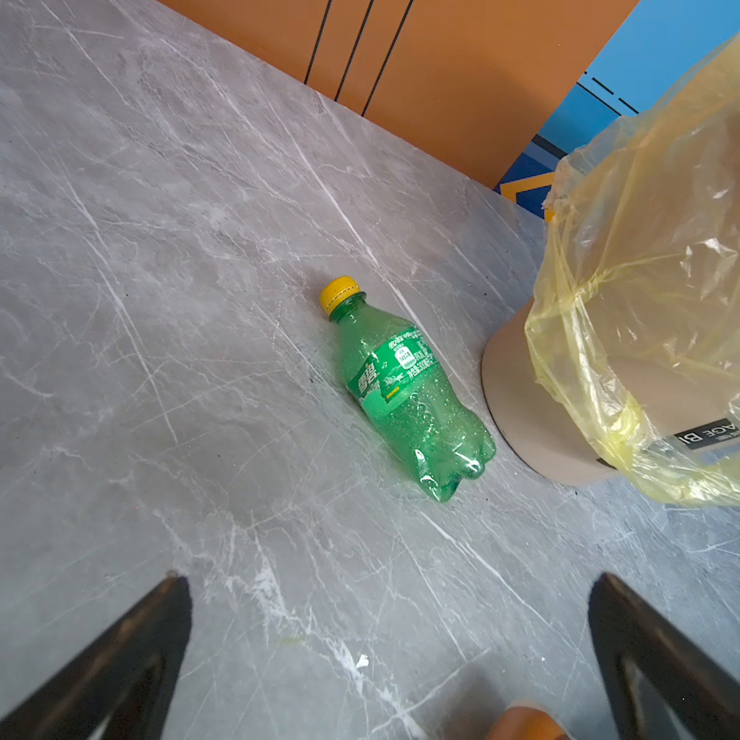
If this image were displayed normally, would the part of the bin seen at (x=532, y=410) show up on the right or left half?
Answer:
right
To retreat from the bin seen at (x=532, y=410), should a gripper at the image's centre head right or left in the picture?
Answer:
left
